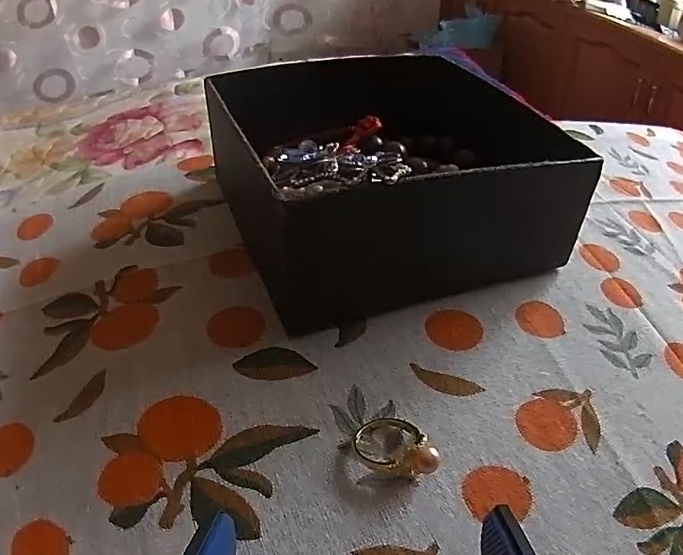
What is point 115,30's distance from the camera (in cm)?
164.8

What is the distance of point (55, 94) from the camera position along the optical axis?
168.0 cm

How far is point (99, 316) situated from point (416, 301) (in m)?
0.122

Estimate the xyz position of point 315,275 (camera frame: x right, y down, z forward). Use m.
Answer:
(-0.008, -0.001, 0.163)

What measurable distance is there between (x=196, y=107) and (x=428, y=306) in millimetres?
1016

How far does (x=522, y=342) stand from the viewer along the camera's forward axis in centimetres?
18.1

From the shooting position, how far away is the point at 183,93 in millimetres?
1144

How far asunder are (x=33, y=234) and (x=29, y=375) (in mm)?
99

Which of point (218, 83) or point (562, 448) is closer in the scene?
point (562, 448)

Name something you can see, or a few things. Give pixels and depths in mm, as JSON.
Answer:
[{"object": "orange-print bedspread", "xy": [656, 354], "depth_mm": 179}, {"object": "low wooden cabinet", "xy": [656, 67], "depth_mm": 1199}]

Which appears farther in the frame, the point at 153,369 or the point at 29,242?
the point at 29,242

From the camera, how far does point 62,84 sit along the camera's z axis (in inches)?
65.86

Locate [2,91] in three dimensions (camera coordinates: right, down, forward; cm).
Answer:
(-125.1, -77.2, 157.1)

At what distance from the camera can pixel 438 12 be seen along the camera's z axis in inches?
80.43

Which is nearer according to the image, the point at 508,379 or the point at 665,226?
the point at 508,379

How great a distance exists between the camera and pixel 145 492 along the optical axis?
0.133 m

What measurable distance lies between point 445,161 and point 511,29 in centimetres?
180.1

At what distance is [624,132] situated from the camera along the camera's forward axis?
35.7 cm
